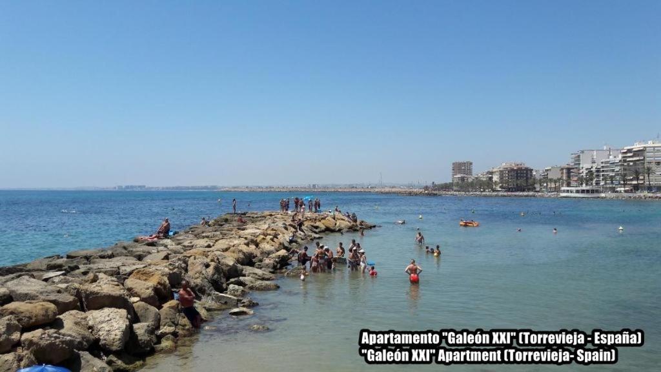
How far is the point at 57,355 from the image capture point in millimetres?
8742

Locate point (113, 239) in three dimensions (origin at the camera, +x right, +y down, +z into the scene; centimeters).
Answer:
(-1739, 428, 3606)

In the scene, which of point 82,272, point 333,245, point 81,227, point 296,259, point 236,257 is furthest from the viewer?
point 81,227

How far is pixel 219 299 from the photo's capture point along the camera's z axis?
51.2ft

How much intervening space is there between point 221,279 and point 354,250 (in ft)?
24.7

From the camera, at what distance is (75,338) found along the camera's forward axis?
9.26 metres

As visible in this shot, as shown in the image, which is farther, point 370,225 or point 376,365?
point 370,225

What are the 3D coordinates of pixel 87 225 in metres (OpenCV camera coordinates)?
(-26.74, 4.30, 49.41)

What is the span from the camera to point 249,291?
17.5 meters

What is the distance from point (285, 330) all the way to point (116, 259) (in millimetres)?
9448

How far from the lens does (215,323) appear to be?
13.4 m

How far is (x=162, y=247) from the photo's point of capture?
22781 millimetres

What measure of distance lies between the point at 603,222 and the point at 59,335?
56.1 m

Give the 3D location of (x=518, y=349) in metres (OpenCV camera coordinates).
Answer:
(4.72, 4.11, 11.27)

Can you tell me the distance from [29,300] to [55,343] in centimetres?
220

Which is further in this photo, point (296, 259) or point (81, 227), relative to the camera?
point (81, 227)

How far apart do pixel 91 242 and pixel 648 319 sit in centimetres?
3439

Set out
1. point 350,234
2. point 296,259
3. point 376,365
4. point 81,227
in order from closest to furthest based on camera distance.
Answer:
point 376,365 < point 296,259 < point 350,234 < point 81,227

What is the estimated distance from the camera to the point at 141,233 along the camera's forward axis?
4047 centimetres

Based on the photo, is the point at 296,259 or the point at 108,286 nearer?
the point at 108,286

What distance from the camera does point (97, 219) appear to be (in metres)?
58.5

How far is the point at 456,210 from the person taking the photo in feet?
251

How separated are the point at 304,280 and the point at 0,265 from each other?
55.9 ft
